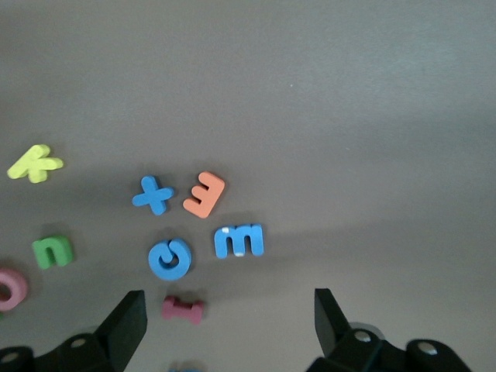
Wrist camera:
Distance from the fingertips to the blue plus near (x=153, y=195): 0.098m.
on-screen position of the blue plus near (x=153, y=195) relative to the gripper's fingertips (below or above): Above.
